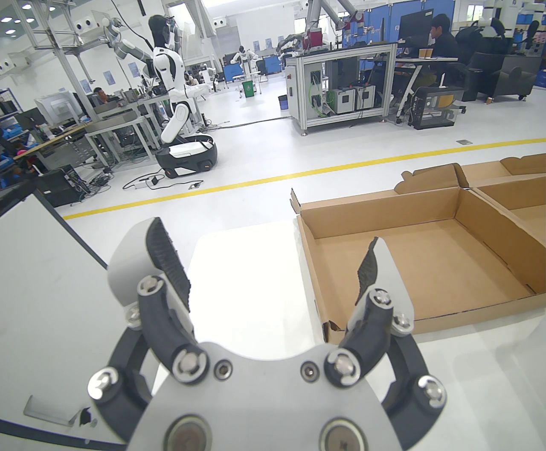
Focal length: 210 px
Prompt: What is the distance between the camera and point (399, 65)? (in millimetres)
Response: roughly 2422 mm

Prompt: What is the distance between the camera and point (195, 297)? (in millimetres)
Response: roughly 366 mm

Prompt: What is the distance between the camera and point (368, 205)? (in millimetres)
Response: roughly 391 mm

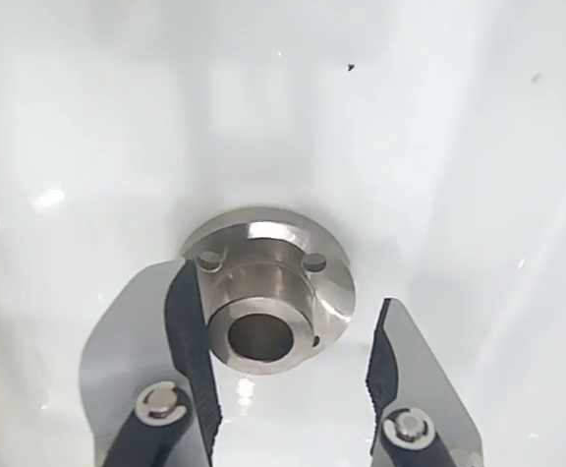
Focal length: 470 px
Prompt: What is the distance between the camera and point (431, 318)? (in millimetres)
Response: roughly 155 mm

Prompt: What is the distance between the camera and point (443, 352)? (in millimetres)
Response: roughly 163 mm

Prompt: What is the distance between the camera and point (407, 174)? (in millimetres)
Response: roughly 130 mm

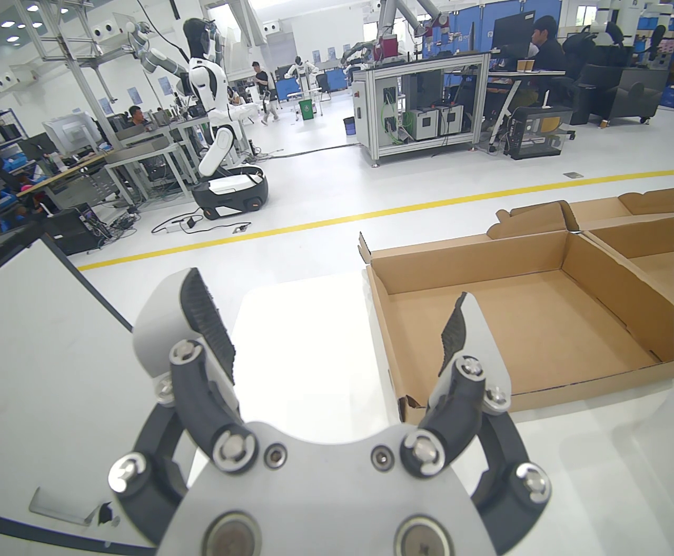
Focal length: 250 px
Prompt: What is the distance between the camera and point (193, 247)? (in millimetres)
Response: roughly 2172 mm

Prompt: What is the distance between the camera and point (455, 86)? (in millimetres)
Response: roughly 3057 mm

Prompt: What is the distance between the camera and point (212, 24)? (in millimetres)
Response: roughly 1928 mm

